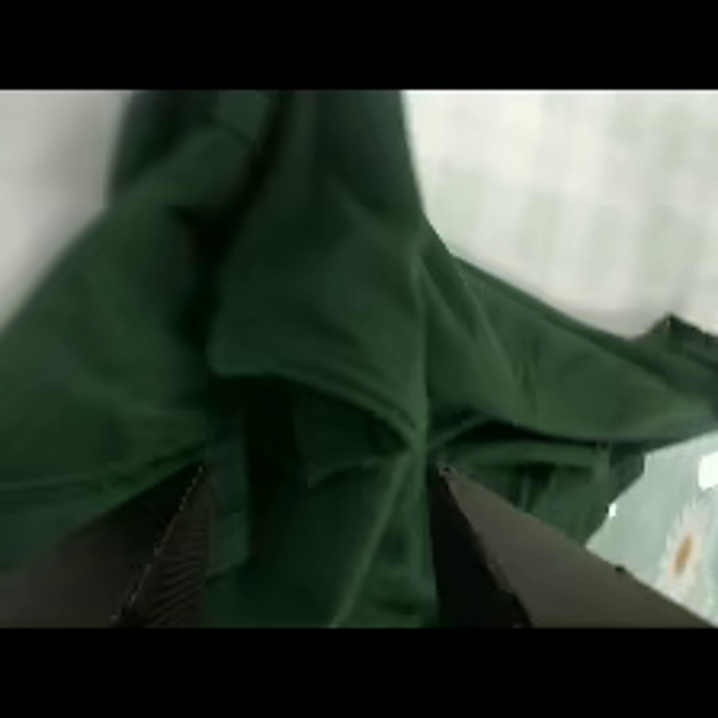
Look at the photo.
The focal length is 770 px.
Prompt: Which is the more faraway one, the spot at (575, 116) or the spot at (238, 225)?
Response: spot at (575, 116)

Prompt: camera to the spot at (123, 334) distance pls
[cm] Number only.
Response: 26.5

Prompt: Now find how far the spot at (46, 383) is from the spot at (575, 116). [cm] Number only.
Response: 33.2

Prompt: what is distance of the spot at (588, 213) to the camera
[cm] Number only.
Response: 47.2

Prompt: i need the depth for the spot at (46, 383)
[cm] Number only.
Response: 24.8

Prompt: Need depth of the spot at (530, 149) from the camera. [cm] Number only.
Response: 41.2

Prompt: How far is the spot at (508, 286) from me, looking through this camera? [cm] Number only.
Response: 42.4

